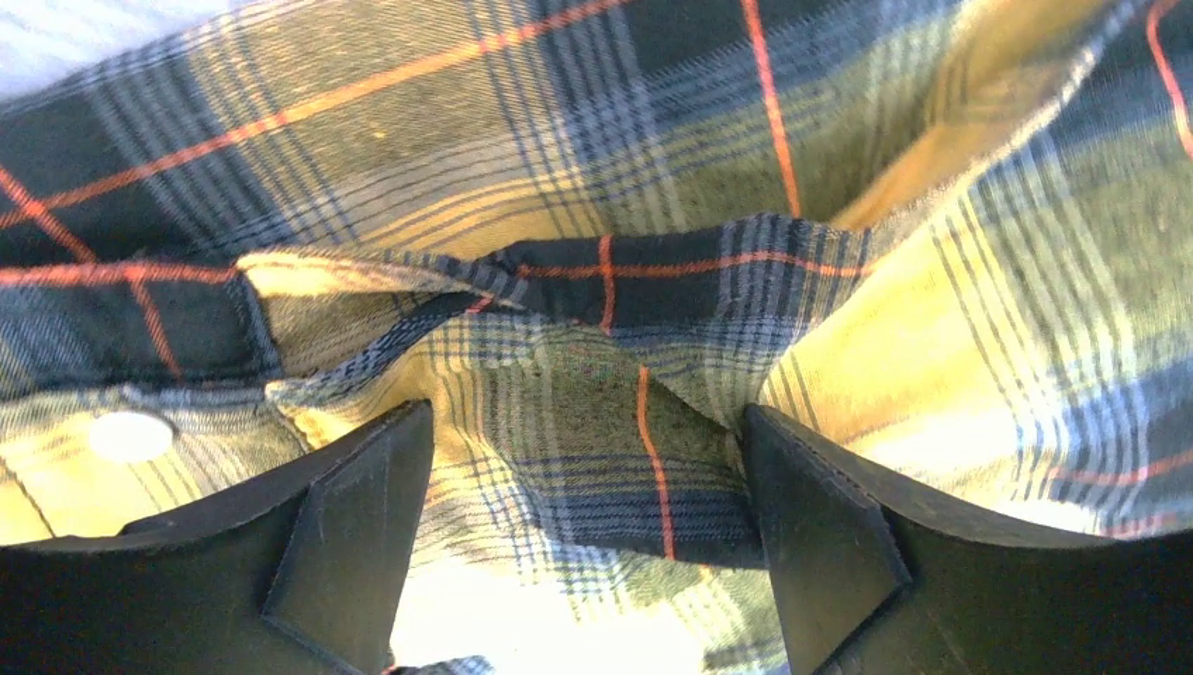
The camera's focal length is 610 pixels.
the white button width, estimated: 2 centimeters
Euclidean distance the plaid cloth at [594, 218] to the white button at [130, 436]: 11 centimeters
